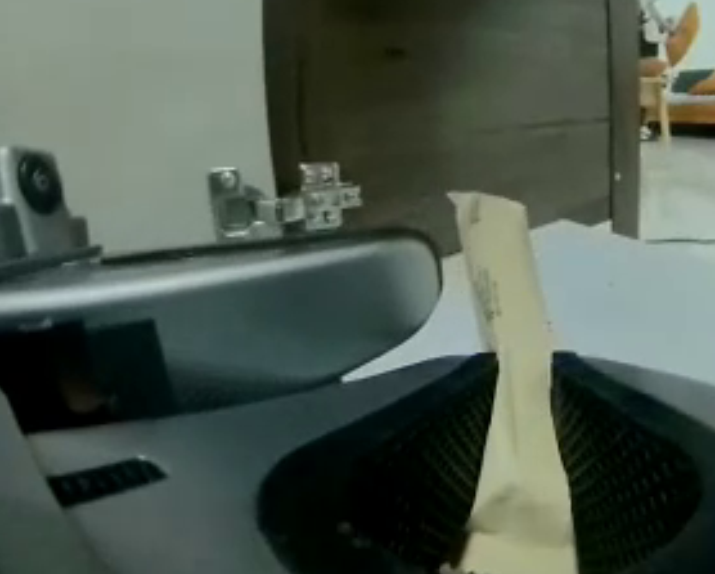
How far into the scene is the spot at pixel (x=191, y=145), counting from the camera? A rough figure will do. Write numbers in words. Answer: Two hundred fifty-three millimetres
Say the depth of the spot at pixel (x=232, y=122). A rough figure will do. Write numbers in words. Answer: Two hundred fifty-one millimetres
Of the spot at pixel (x=466, y=323) and the spot at pixel (x=492, y=176), which one is farther from the camera? Answer: The spot at pixel (x=492, y=176)
How long would a straight line from the spot at pixel (x=232, y=122) to the spot at pixel (x=191, y=145) be? A rough figure will do. Write numbers in words. Answer: Thirty millimetres
